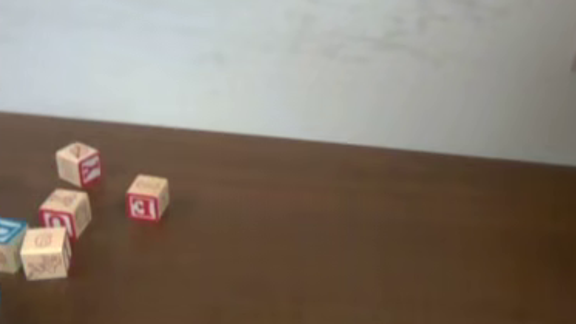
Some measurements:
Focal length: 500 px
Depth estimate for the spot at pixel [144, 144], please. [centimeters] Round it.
60cm.
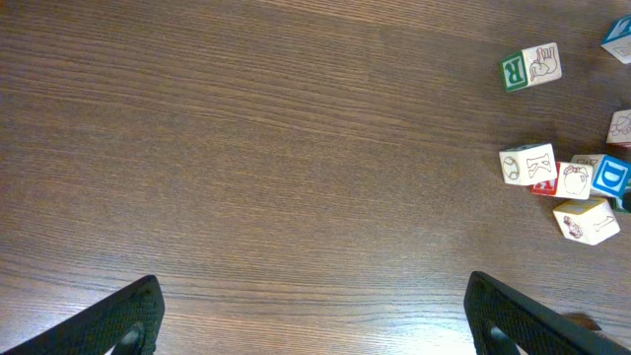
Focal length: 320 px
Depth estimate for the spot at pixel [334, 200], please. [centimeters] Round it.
29cm.
